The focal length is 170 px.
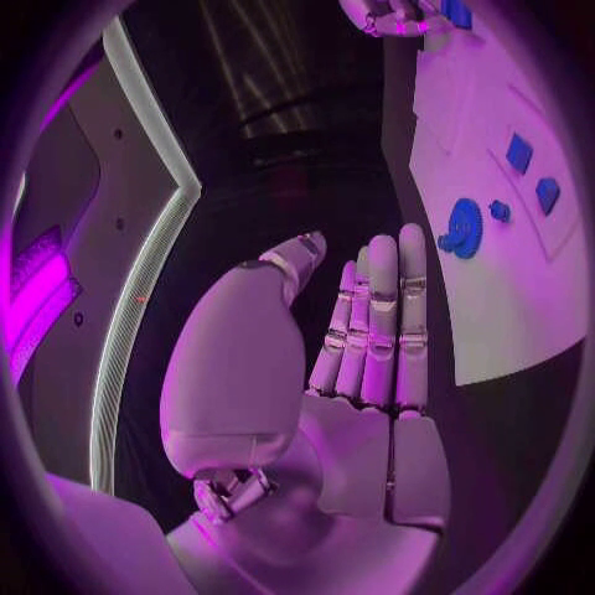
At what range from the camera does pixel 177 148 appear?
129.9cm

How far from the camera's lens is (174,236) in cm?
137.7

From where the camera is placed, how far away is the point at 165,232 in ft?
4.260

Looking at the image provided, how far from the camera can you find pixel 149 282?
3.804 ft

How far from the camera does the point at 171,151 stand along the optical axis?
1.236 m

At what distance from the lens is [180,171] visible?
138.2 cm

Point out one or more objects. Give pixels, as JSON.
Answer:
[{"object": "gear", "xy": [465, 226]}]
